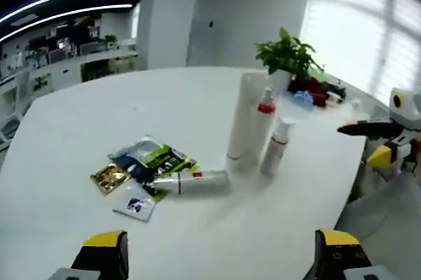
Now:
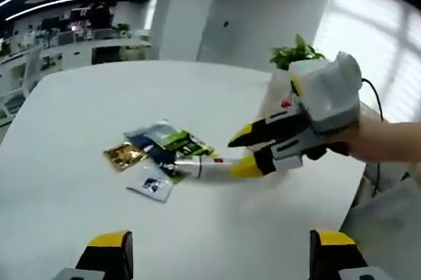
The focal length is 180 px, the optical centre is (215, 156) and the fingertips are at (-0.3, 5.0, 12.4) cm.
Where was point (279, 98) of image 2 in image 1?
[252, 102]
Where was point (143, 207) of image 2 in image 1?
[128, 227]
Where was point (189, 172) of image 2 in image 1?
[170, 189]
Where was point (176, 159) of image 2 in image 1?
[156, 178]
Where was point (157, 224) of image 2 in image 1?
[141, 242]
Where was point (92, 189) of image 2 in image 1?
[82, 214]
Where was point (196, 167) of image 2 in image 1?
[175, 184]
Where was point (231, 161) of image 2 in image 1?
[212, 174]
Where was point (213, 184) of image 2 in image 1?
[195, 198]
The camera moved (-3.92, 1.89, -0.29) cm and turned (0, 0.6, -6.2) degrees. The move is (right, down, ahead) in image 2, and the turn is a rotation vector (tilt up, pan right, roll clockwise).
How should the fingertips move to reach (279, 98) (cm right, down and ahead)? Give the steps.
Match in image 1: (252, 102)
Lens distortion: too large to triangulate
Estimated depth ≈ 28.1 cm
Right of the camera ≈ 10.8 cm
Down from the camera ≈ -9.9 cm
Offset = (right, down, depth) - fingertips = (10.8, -9.9, 28.1) - (-0.3, 5.0, 12.4) = (11.1, -14.9, 15.7) cm
Would the fingertips close on that exact spot? no
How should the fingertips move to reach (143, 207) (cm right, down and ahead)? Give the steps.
Match in image 1: (128, 227)
Lens distortion: too large to triangulate
Estimated depth ≈ 22.1 cm
Right of the camera ≈ -9.7 cm
Down from the camera ≈ 6.9 cm
Offset = (right, down, depth) - fingertips = (-9.7, 6.9, 22.1) - (-0.3, 5.0, 12.4) = (-9.4, 1.9, 9.7) cm
Would the fingertips close on that exact spot? no
